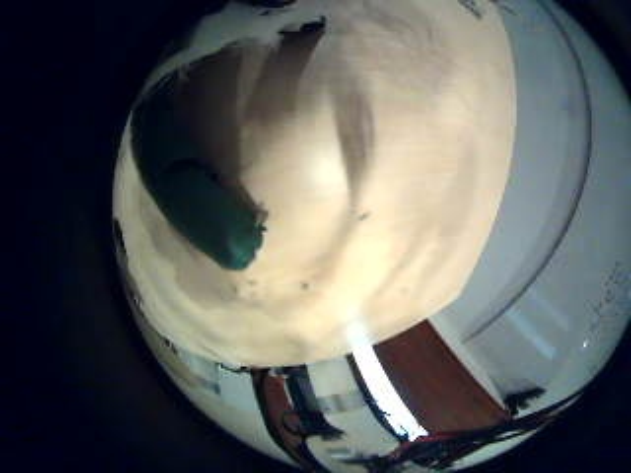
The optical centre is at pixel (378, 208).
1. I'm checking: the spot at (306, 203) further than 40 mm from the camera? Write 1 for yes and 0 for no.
1
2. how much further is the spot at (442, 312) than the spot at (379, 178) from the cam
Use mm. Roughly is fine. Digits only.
1066
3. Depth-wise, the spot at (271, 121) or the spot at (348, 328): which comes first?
spot at (271, 121)
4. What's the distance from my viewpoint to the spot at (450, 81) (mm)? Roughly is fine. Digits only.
78
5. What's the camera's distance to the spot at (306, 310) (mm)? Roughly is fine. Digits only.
111
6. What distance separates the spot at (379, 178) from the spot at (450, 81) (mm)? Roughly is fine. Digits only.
89
